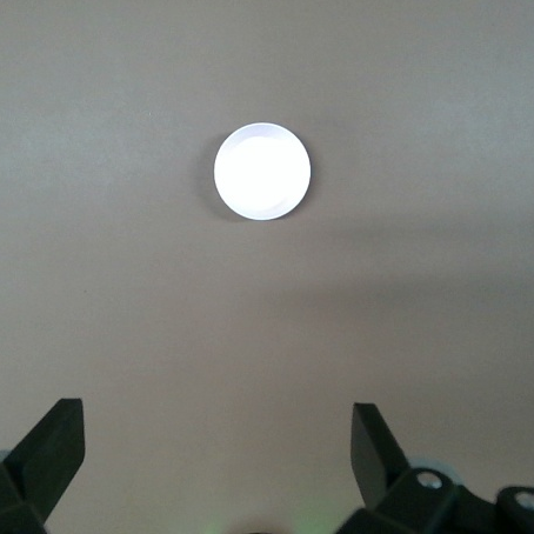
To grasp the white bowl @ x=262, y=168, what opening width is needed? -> That'd be about 12 centimeters.
